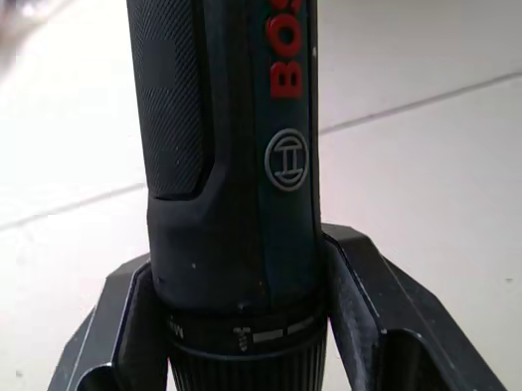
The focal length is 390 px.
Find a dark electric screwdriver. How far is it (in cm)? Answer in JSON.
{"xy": [225, 67], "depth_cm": 6.4}
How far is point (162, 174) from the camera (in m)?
0.07
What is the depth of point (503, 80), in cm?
17.6
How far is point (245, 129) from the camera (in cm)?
6.6
